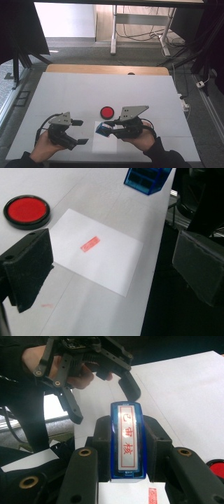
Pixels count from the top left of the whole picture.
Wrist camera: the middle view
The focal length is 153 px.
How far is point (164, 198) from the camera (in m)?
0.356
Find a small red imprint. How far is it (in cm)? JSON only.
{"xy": [90, 243], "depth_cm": 24.4}
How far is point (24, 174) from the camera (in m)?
0.304
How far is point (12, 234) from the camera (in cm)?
22.6
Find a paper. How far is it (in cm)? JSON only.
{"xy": [105, 259], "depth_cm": 23.4}
